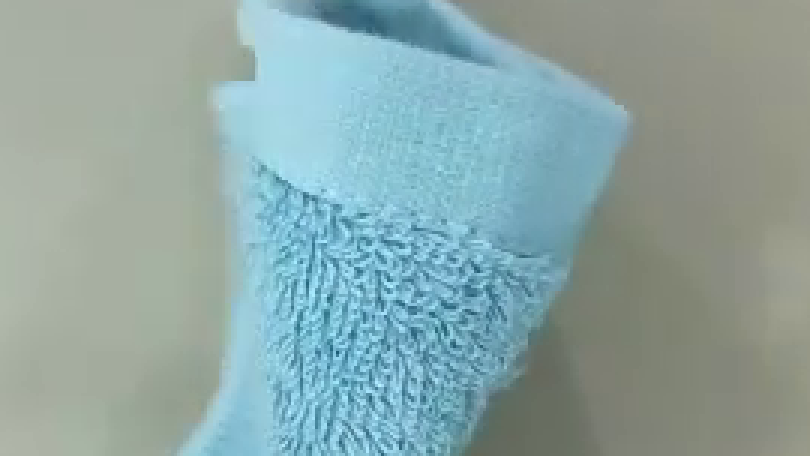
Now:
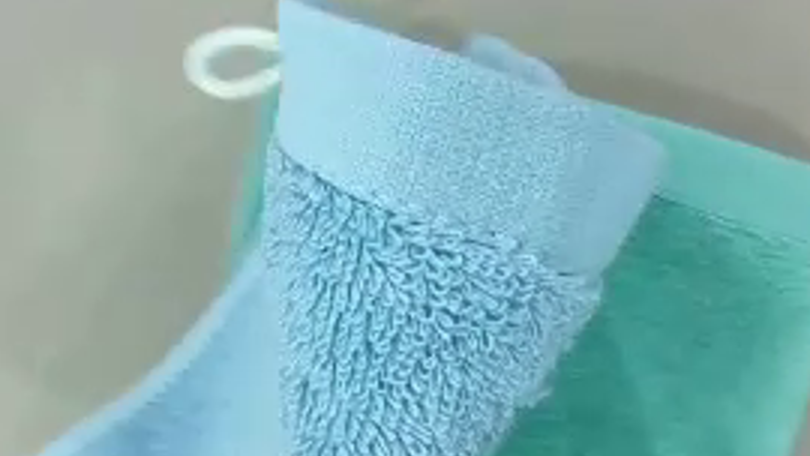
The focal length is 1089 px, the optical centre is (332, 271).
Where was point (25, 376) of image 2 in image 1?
out of view
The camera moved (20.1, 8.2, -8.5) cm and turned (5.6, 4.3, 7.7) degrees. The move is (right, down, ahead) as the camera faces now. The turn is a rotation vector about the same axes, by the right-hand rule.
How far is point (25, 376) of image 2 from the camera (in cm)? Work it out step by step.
In image 1: out of view, so can't triangulate
Estimated depth ≈ 35.3 cm
